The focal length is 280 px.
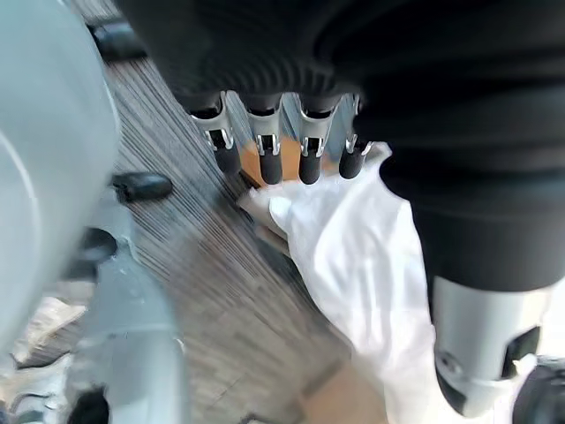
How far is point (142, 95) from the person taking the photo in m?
0.593

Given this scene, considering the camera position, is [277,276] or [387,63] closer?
[387,63]

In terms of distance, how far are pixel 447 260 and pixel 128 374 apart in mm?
255

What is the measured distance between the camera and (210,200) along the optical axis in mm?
780

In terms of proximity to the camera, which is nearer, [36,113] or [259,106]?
[259,106]

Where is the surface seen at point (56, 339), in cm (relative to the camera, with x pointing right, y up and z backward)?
(-61.9, -29.9, -73.8)

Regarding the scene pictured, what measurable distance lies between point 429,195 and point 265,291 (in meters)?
1.049

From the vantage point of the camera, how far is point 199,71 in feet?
0.248

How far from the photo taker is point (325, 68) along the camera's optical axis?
2.48 inches

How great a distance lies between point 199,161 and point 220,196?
11.6cm

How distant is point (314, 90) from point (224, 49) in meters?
0.024

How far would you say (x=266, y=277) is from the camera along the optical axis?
1.036m

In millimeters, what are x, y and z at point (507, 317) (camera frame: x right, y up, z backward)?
(49, -20, -62)

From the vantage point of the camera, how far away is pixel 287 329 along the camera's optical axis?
1246 mm

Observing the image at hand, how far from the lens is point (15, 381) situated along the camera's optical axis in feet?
2.359

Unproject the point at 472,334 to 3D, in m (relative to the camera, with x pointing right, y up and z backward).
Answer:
(0.046, -0.026, -0.069)

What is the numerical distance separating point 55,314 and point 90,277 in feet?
1.629

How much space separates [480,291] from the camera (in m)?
0.063

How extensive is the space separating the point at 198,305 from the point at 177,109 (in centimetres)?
62.5

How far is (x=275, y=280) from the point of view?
3.494 feet

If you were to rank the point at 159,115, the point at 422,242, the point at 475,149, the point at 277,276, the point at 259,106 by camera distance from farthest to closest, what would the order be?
the point at 277,276 > the point at 159,115 > the point at 259,106 > the point at 422,242 > the point at 475,149

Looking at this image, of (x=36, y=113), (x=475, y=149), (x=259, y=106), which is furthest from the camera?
(x=36, y=113)

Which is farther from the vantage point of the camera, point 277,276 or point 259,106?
point 277,276
